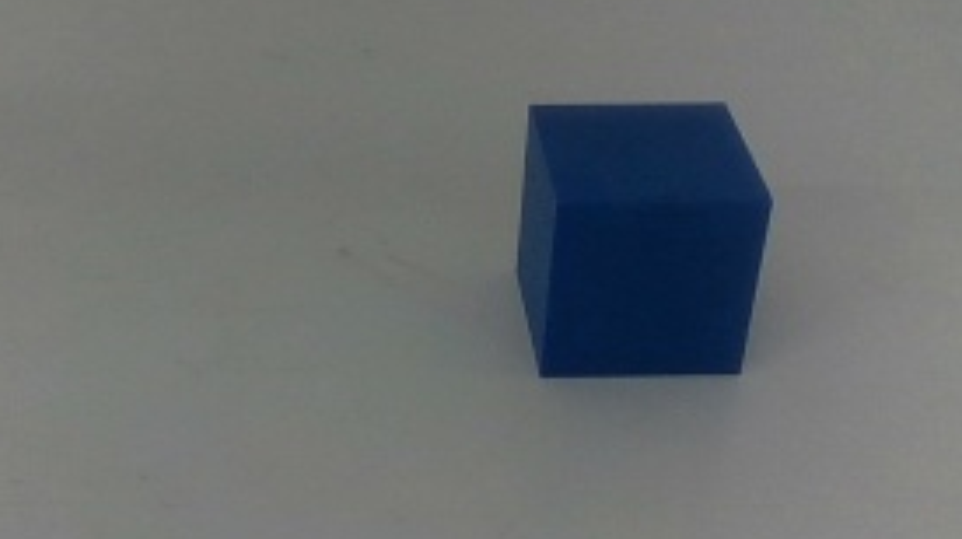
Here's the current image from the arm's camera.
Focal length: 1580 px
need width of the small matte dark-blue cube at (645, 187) 5.9 cm
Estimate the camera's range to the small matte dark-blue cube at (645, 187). 37.4 cm
